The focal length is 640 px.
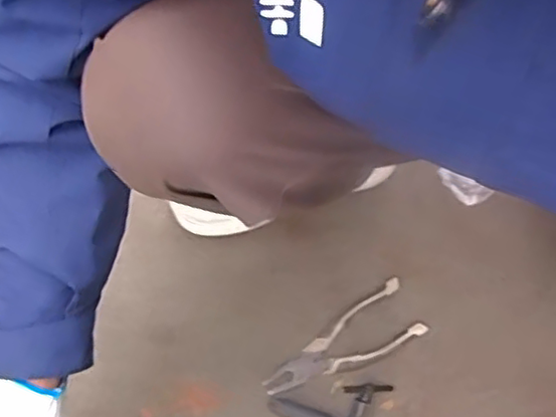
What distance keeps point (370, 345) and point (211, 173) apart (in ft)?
1.516

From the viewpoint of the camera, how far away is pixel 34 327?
468 millimetres

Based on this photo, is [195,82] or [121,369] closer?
[195,82]

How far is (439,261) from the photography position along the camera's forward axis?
30.71 inches

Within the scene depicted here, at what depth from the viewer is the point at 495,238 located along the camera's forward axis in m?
0.788

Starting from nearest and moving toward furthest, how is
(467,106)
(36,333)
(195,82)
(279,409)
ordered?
(467,106)
(195,82)
(36,333)
(279,409)

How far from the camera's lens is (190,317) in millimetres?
756

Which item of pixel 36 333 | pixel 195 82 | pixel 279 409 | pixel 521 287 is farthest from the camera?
pixel 521 287

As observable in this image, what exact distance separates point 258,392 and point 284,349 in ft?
0.189

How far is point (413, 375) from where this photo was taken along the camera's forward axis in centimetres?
74.1

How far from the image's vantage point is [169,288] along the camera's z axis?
76.3 centimetres

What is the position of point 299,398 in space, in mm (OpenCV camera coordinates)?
(23, 214, 725)

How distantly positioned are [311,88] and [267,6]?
0.048 metres

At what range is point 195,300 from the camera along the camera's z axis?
0.762 metres

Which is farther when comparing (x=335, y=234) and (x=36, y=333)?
(x=335, y=234)

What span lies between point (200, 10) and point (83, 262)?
0.690 feet

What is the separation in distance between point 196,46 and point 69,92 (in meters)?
0.126

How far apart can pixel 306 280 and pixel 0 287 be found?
1.301 ft

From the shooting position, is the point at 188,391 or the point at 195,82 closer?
the point at 195,82

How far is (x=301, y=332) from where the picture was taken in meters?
0.760

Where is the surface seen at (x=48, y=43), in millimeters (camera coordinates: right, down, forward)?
(-132, -95, 365)

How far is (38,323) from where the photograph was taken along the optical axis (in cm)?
46.7

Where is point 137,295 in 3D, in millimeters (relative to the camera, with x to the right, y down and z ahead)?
(-167, 104, 756)
